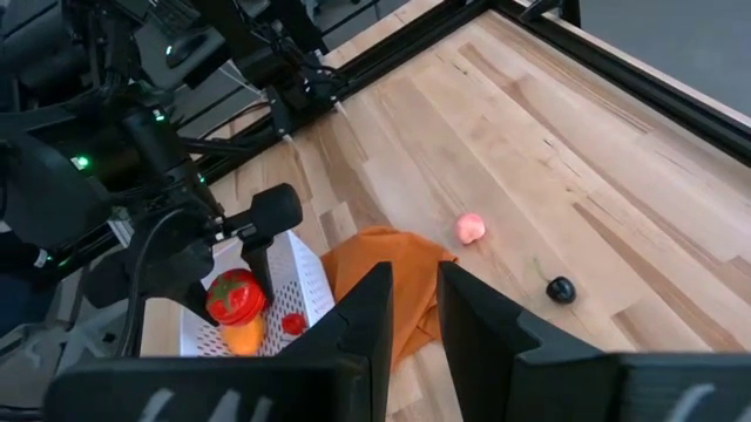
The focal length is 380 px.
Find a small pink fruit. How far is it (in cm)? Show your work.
Pixel: (471, 229)
Endpoints: (469, 212), (469, 244)
Size in the image = 244 - 212 = 32 px
True size ≈ 3.4 cm
Depth = focal length × true size / size in the image = 380 × 3.4 / 32 = 40.4 cm
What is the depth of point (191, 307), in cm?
34.9
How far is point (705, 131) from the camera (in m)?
0.375
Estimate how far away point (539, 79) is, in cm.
51.5
